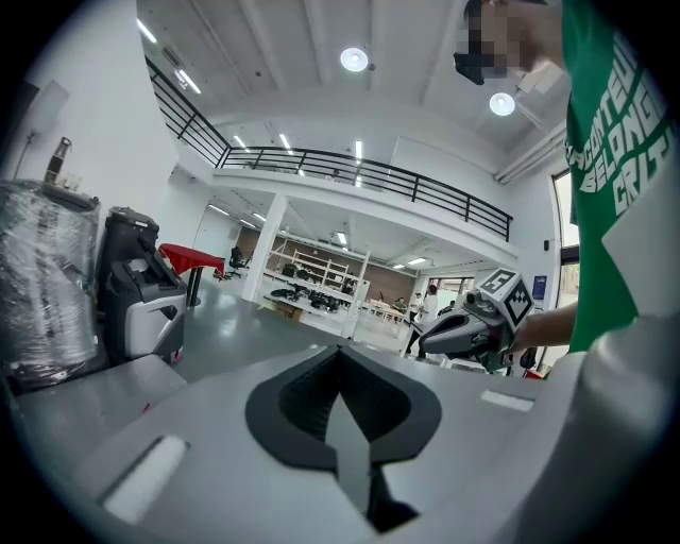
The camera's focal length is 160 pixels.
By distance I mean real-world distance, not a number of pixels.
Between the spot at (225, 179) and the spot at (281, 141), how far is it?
Around 353 cm
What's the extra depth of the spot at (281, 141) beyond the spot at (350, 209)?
Around 242 cm
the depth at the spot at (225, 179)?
Around 322 cm
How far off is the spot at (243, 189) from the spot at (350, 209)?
Around 263 cm
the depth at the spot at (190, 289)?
Around 201 cm
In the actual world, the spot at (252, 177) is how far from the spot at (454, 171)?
Around 469 cm
